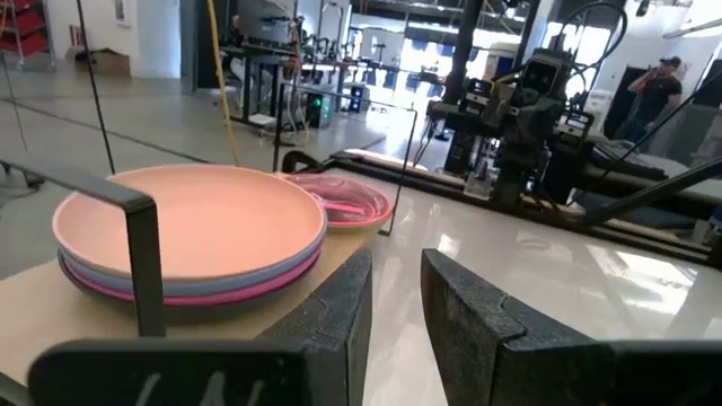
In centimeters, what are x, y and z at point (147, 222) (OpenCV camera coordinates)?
(-7.5, 0.6, 12.6)

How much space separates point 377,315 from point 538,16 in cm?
94.3

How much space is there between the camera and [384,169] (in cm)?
79.4

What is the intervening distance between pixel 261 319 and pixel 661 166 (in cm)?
116.0

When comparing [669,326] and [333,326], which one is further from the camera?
[669,326]

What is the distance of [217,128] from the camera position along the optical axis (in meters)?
3.900

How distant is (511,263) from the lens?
520mm

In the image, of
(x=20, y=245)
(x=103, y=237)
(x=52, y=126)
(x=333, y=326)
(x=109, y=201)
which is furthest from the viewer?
(x=52, y=126)

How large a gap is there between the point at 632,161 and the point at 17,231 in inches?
101.27

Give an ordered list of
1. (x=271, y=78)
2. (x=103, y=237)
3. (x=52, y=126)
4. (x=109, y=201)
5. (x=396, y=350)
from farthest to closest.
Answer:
1. (x=271, y=78)
2. (x=52, y=126)
3. (x=396, y=350)
4. (x=103, y=237)
5. (x=109, y=201)

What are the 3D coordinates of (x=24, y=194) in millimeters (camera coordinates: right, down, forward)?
(-2006, -72, 2133)

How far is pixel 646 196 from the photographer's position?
0.631m

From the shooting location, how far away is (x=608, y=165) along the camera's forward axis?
916mm

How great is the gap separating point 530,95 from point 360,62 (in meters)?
4.274

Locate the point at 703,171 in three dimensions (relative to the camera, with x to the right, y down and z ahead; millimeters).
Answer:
(562, -58, 598)

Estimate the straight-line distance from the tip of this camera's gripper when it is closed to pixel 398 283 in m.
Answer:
0.328

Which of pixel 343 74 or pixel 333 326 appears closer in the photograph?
pixel 333 326

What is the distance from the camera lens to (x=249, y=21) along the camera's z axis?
11.605 feet

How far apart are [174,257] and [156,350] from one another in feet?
0.981

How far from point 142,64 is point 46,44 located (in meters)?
1.159

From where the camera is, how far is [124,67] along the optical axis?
5365 mm

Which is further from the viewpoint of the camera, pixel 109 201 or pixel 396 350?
pixel 396 350

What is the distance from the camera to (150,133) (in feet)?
11.039

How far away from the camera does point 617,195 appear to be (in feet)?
2.992

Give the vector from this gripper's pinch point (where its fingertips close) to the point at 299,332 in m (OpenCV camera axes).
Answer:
(-0.021, 0.002, -0.049)

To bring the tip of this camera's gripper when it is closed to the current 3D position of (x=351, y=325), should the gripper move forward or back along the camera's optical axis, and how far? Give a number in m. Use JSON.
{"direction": "back", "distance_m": 0.046}

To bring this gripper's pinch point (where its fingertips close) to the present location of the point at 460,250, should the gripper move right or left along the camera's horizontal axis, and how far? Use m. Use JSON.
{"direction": "right", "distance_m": 0.131}
